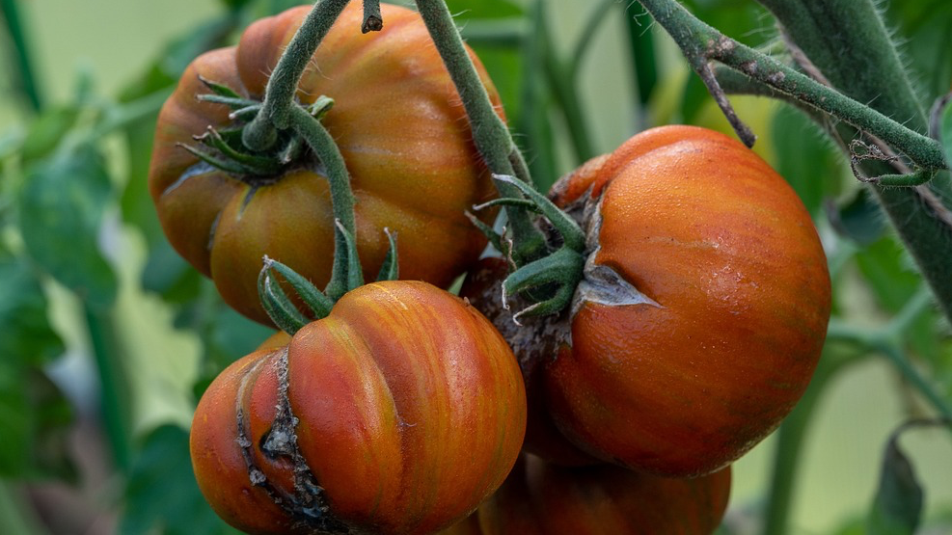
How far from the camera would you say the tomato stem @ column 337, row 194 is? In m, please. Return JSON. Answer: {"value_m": 0.358}
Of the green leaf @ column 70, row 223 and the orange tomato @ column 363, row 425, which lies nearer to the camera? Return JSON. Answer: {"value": "orange tomato"}
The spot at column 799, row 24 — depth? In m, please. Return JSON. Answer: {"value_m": 0.388}
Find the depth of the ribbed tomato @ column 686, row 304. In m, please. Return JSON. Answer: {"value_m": 0.351}
